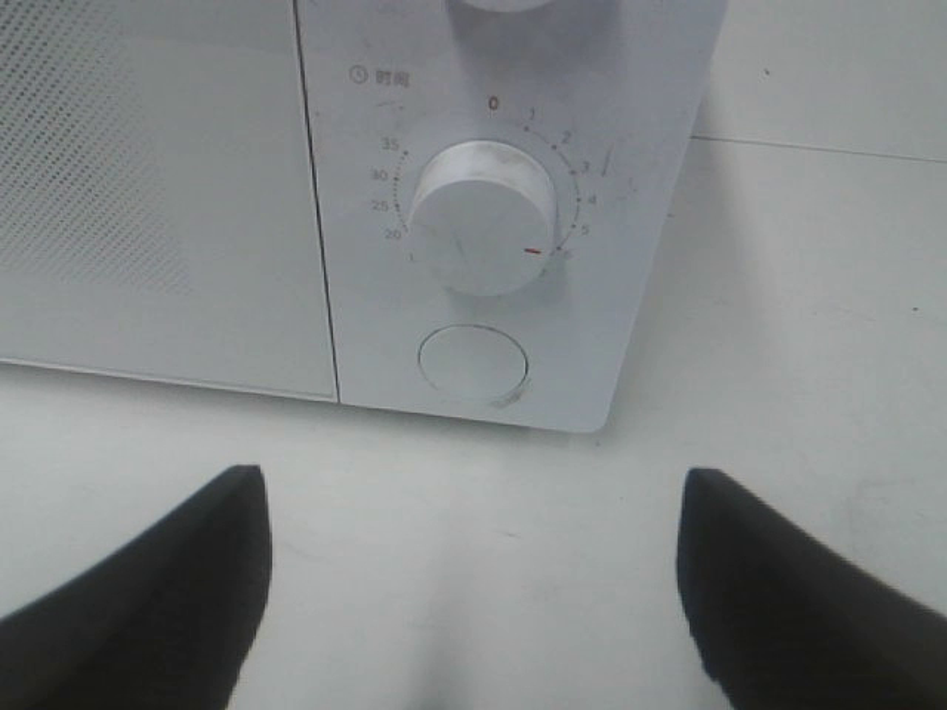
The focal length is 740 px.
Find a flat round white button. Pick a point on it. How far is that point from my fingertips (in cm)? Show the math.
Where the fingertips would meet: at (474, 519), depth ≈ 12.0 cm
Flat round white button: at (475, 366), depth ≈ 24.0 cm
Ahead = object depth − fingertip depth = 24.0 − 12.0 = 12.0 cm
Right of the fingertips ≈ 0.1 cm
Down from the fingertips ≈ -1.9 cm
Distance = √(ahead² + right² + down²) = √(12.0² + 0.1² + (-1.9)²) = 12.1 cm
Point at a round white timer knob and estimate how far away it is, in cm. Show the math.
Location: (481, 219)
Opposite edges: (479, 296), (489, 141)
Size in the image = √((489 − 479)² + (296 − 141)²) = 155 px
True size ≈ 4.0 cm
Distance from the camera = focal length × true size / size in the image = 740 × 4.0 / 155 = 19.1 cm
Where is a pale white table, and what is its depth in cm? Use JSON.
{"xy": [808, 298], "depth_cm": 35.1}
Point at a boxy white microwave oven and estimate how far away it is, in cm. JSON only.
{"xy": [653, 132], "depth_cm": 17.7}
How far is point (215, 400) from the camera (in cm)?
28.2
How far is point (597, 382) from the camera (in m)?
0.240
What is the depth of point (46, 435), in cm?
26.6
